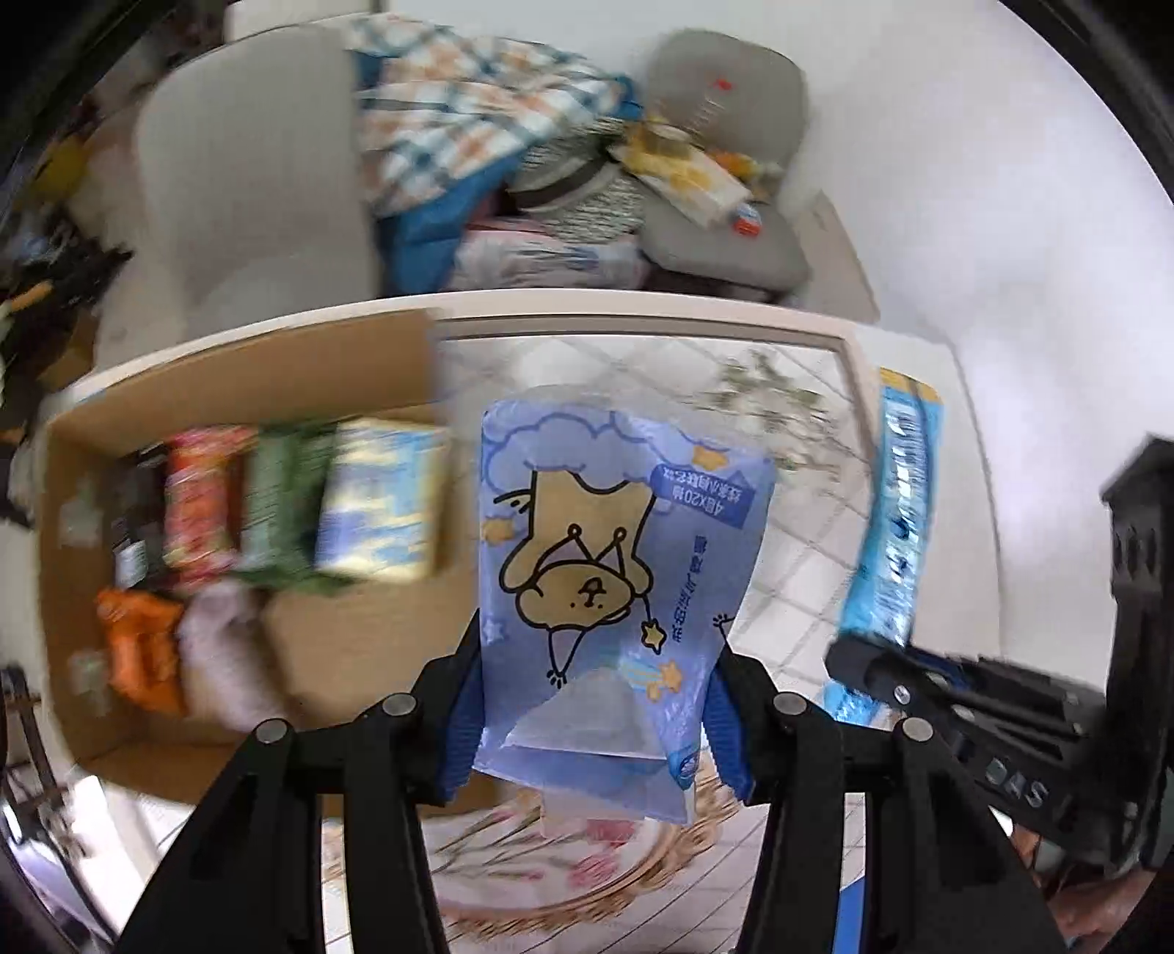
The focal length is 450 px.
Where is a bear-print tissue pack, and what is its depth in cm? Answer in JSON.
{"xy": [621, 525], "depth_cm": 8.1}
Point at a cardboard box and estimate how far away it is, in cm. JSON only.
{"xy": [344, 650], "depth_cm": 26.5}
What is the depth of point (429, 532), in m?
0.255
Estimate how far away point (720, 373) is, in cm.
38.7
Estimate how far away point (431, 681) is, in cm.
8.1
